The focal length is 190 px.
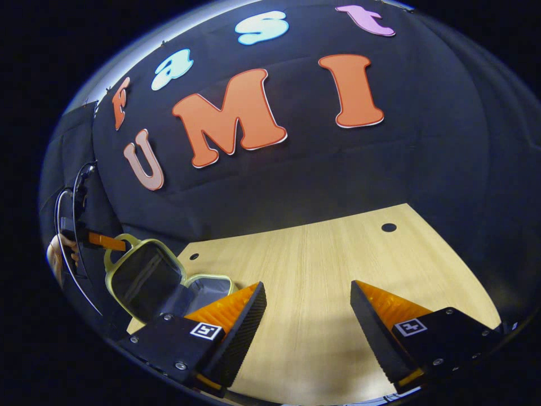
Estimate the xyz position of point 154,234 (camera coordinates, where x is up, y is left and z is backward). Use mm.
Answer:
(-194, 699, -900)

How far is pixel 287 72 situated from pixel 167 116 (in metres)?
0.45

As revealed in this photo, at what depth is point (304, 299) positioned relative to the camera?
393mm

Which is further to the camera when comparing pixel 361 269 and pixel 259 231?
pixel 259 231

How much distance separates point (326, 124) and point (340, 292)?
1.739ft

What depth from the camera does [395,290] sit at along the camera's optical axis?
0.30m

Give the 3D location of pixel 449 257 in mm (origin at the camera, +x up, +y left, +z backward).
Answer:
(-167, -473, -285)

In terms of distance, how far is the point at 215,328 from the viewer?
0.238 ft

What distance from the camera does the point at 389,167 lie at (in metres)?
0.52

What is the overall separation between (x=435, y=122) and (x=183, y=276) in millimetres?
1057

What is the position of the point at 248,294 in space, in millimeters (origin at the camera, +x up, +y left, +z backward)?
(-83, 21, -131)

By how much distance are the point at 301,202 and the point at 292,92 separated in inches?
17.18

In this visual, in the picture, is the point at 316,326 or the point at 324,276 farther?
the point at 324,276

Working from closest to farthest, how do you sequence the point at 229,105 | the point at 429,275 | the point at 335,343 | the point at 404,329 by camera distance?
the point at 404,329 → the point at 335,343 → the point at 429,275 → the point at 229,105

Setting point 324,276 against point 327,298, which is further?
point 324,276

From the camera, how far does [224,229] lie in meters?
0.80

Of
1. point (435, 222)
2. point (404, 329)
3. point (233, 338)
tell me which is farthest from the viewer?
point (435, 222)

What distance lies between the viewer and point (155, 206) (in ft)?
2.56

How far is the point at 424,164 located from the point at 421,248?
0.36 m

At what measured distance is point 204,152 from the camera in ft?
1.93

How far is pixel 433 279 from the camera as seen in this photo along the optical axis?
264 millimetres

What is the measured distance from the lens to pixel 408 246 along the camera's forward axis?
16.10 inches

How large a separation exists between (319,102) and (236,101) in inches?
9.75
